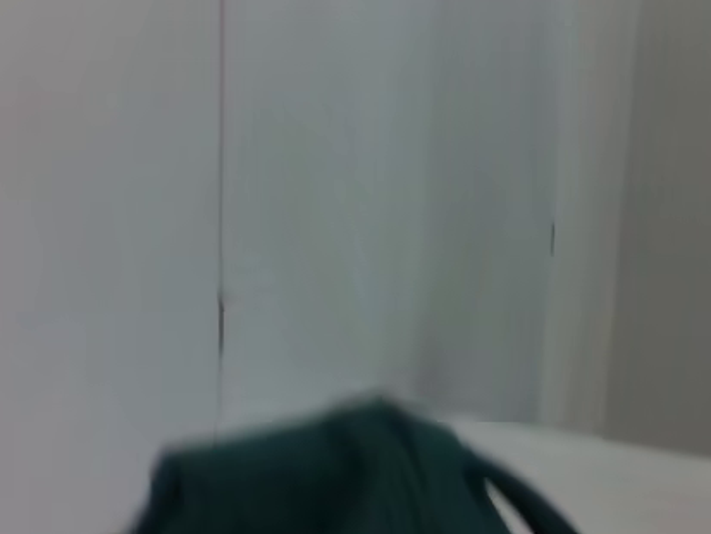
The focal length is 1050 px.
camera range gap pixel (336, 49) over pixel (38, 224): 0.23 meters
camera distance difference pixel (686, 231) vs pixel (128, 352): 0.81 meters
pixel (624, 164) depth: 1.47 meters
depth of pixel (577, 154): 1.30 meters
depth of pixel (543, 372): 1.29 meters
